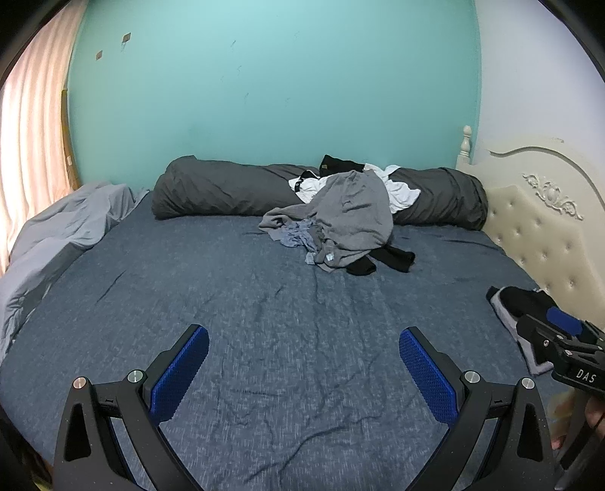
Q: Could you work out the distance between the blue bed sheet located at x=264, y=321 and the teal wall located at x=264, y=94?
A: It's about 1123 mm.
Q: How far is the teal wall located at x=264, y=94 from me, looking through this camera?
A: It's roughly 1006 mm from the lens.
Q: What is the Euclidean distance between pixel x=281, y=278 and the rolled dark grey duvet located at x=227, y=193?
A: Straight line: 526 mm.
Q: Order the blue bed sheet located at x=264, y=321 and pixel x=446, y=184 by distance to the camera: which is closest?
A: Looks like the blue bed sheet located at x=264, y=321.
